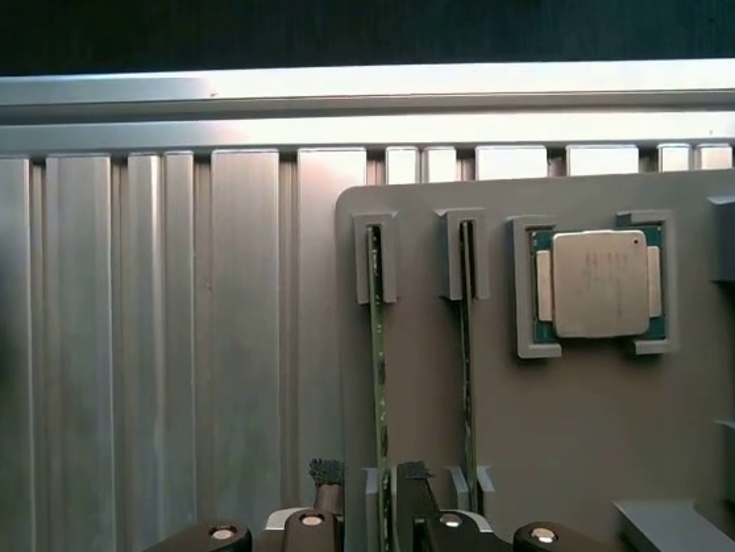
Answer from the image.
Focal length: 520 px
Operator: distance from camera to the surface at x=299, y=32?
[1] 108.7 centimeters
[2] 406.5 centimeters
[3] 210.2 centimeters
Robot: 1
Operator: What distance is there between the surface at x=401, y=84 and the ram seen at x=378, y=387?
[1] 25.9 centimeters
[2] 13.4 centimeters
[3] 50.3 centimeters
[4] 97.6 centimeters
Robot: 2
Operator: Estimate the distance between the camera and the surface at x=539, y=24.
[1] 109.2 centimeters
[2] 66.8 centimeters
Robot: 1
Operator: The grey holder seen at x=559, y=452 — depth?
[1] 22.6 centimeters
[2] 41.0 centimeters
[3] 6.9 centimeters
[4] 12.5 centimeters
Robot: 1
Operator: How long would a straight line from the CPU seen at x=601, y=285 to the grey holder seen at x=559, y=452 be?
[1] 7.5 centimeters
[2] 4.6 centimeters
[3] 2.8 centimeters
Robot: 1
